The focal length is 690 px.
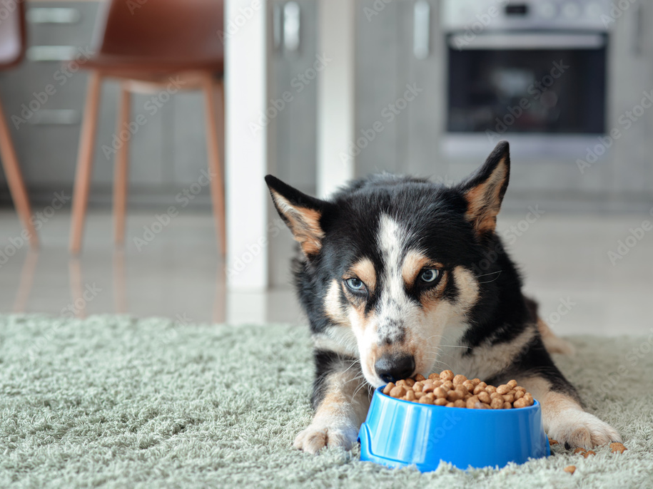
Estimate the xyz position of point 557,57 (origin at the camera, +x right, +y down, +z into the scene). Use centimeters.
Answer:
(191, -155, 571)

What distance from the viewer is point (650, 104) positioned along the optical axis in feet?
18.7

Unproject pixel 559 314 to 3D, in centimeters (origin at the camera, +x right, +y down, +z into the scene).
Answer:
(87, 26, 260)

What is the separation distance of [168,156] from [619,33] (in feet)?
13.0

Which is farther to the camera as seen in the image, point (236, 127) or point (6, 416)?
point (236, 127)

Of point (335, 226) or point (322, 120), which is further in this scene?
point (322, 120)

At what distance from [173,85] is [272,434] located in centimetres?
292

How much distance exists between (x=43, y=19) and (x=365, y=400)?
569cm

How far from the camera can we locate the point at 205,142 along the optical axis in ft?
20.3

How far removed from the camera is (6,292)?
289 centimetres

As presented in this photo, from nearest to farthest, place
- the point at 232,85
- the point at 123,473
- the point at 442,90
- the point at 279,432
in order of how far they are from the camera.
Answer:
1. the point at 123,473
2. the point at 279,432
3. the point at 232,85
4. the point at 442,90

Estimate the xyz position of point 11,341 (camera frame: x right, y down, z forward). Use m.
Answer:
(-0.93, 0.28, 2.05)

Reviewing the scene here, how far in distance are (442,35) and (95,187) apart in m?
3.40

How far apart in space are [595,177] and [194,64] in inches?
147

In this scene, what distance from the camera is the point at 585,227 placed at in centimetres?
515

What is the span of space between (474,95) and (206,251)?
9.50ft

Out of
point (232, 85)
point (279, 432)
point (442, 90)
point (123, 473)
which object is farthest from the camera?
point (442, 90)

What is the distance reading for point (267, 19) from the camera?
2.97m

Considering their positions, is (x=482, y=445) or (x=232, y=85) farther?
(x=232, y=85)

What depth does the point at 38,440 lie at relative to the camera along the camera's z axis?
1287 millimetres

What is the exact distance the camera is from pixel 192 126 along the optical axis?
6203mm

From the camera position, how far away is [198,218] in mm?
6031

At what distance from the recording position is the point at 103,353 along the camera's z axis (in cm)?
194
